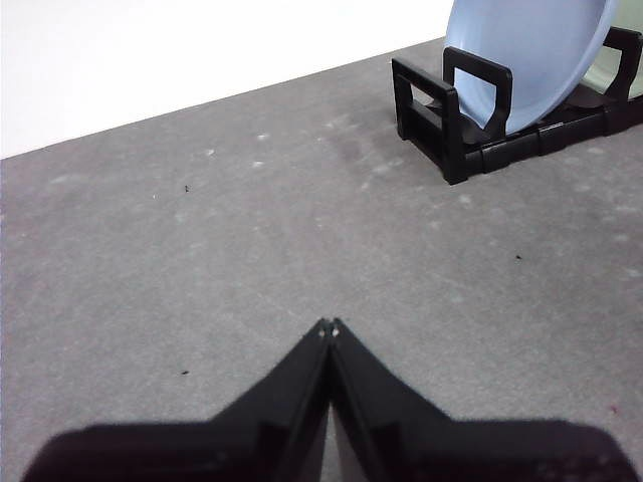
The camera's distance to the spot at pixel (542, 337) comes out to twenty-four centimetres.
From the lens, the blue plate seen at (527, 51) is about thirty-nine centimetres away.
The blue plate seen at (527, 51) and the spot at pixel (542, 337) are twenty-seven centimetres apart.
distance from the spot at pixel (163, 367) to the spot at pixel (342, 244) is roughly fifteen centimetres
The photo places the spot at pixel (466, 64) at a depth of forty-one centimetres.
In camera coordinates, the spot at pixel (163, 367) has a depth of twenty-eight centimetres.
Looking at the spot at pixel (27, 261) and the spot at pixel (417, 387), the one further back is the spot at pixel (27, 261).
